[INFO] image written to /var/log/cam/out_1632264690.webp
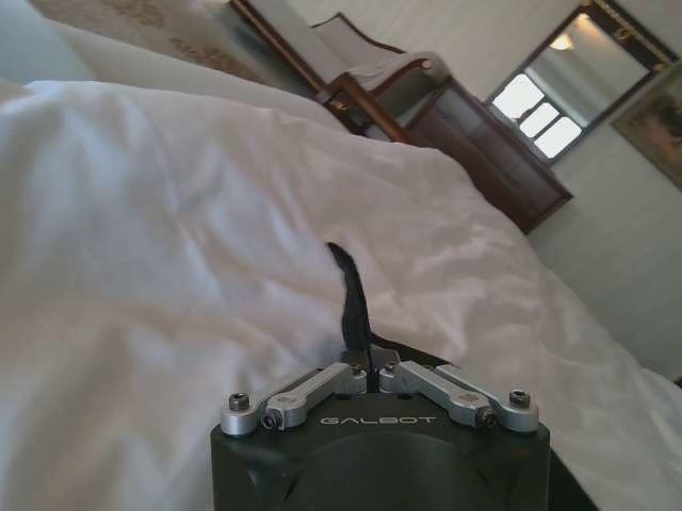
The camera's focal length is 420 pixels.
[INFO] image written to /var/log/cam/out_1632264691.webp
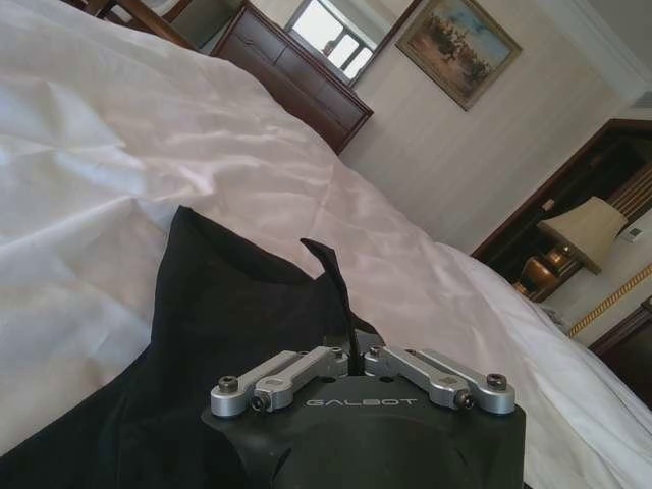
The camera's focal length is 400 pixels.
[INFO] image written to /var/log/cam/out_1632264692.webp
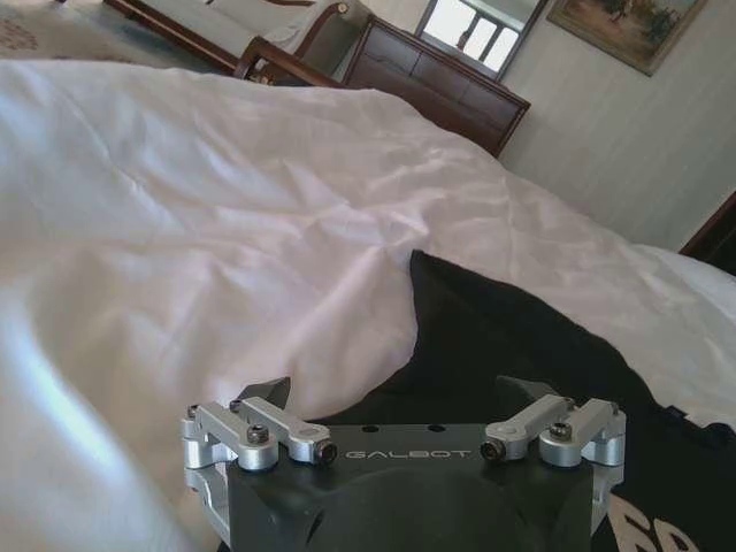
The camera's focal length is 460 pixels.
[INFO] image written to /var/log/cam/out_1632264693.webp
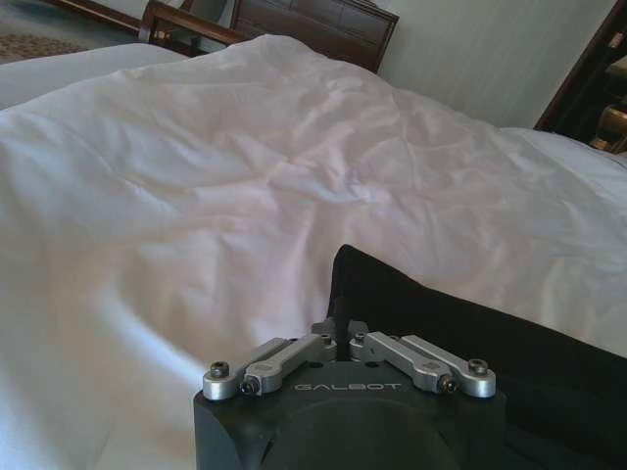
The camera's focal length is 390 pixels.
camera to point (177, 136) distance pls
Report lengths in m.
about 0.42 m
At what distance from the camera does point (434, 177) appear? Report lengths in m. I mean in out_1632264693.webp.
about 0.66 m
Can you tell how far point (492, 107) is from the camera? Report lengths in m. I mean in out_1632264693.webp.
about 3.38 m
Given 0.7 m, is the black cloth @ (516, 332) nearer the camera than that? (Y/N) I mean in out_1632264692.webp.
Y
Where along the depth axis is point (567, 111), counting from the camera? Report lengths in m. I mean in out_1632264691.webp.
about 3.26 m
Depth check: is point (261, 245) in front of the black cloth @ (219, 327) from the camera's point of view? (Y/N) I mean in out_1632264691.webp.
N
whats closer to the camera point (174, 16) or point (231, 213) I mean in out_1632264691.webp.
point (231, 213)
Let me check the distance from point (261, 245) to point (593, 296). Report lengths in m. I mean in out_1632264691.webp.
about 2.44 m
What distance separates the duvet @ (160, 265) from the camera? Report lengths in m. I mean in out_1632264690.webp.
about 0.25 m
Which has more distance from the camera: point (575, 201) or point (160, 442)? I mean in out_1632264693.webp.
point (575, 201)
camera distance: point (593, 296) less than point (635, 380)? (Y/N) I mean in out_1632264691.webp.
N
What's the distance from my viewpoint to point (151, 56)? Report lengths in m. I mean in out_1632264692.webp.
about 2.78 m
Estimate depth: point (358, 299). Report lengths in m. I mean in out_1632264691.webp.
about 0.48 m
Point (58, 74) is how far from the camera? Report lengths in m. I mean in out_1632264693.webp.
about 0.94 m
